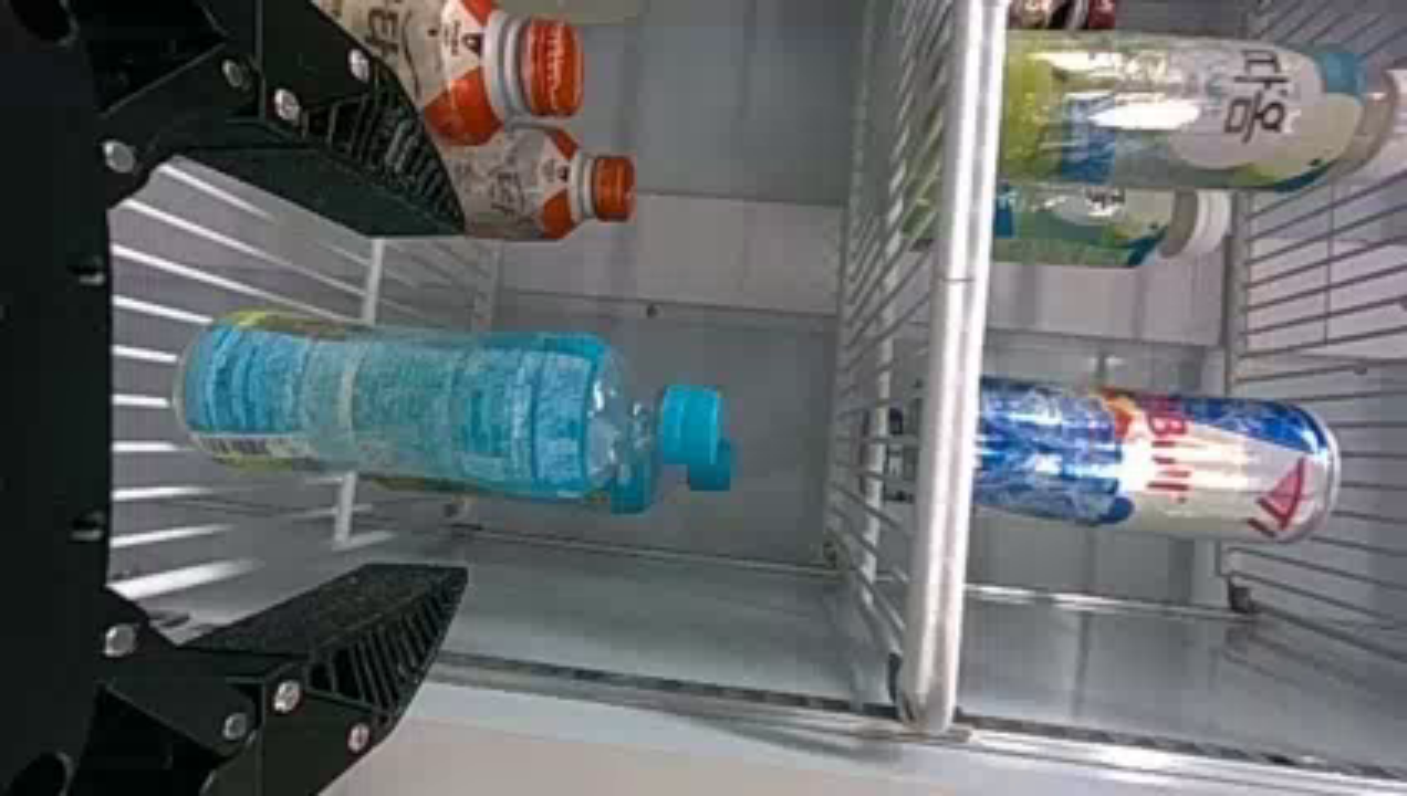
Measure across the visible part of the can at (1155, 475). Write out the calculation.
True size ≈ 4.7 cm
Edge pixels: (1151, 529), (1163, 394)
Size in pixels = √((1163 - 1151)² + (529 - 394)²) = 136 px
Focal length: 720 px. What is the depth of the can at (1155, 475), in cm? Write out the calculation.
Depth = focal length · true size / size in pixels = 720 · 4.7 / 136 = 24.9 cm
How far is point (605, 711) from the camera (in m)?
0.233
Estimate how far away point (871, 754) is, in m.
0.217
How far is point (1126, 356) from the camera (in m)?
0.545
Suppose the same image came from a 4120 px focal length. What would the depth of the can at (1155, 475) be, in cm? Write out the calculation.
Depth = focal length · true size / size in pixels = 4120 · 4.7 / 136 = 142.4 cm
